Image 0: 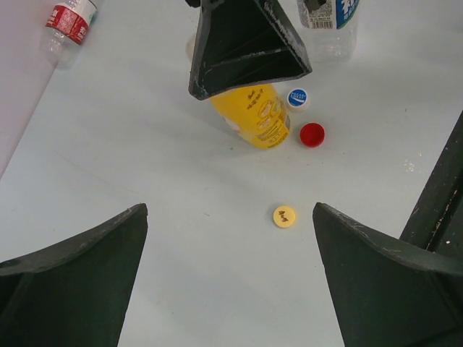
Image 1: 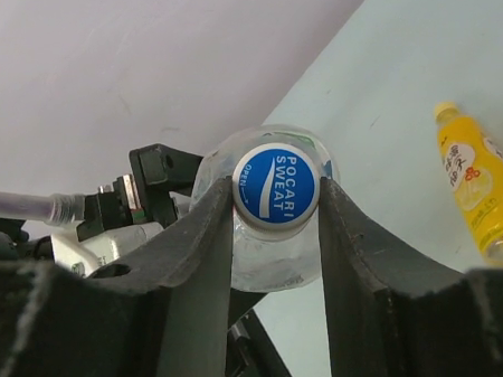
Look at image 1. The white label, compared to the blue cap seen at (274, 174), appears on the right side in the image.
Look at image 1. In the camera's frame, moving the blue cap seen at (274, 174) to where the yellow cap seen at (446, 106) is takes 0.205 m right, 0.050 m up and 0.400 m forward.
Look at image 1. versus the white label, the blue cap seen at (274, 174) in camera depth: closer
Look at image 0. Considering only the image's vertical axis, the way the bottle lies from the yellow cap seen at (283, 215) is up.
